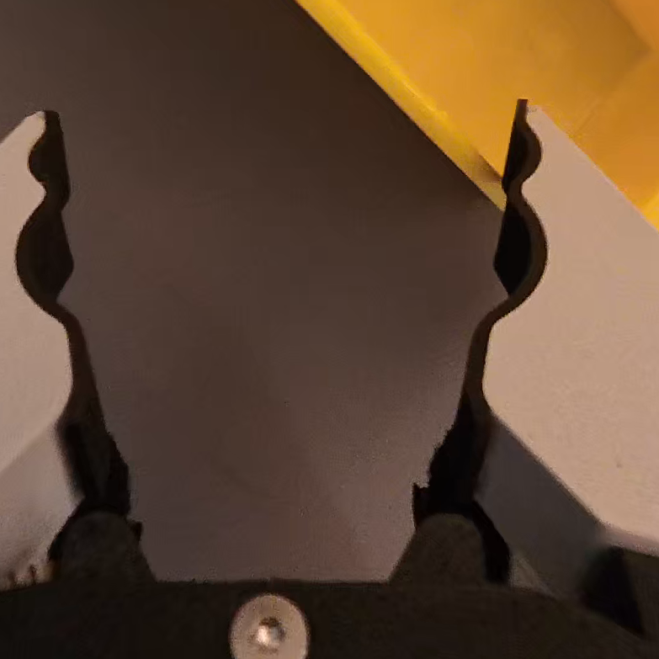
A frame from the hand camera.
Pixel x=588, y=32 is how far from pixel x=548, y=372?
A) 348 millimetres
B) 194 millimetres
B) 194 millimetres
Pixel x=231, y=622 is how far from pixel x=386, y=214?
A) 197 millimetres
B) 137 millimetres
A) 197 millimetres
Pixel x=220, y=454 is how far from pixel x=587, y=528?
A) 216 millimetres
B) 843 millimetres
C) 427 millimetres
A) 216 millimetres
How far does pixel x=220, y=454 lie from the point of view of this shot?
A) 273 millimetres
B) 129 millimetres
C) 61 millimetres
A) 273 millimetres
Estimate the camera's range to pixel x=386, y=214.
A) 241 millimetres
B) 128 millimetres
A) 241 millimetres
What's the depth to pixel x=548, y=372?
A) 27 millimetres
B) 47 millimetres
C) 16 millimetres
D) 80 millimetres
D) 80 millimetres
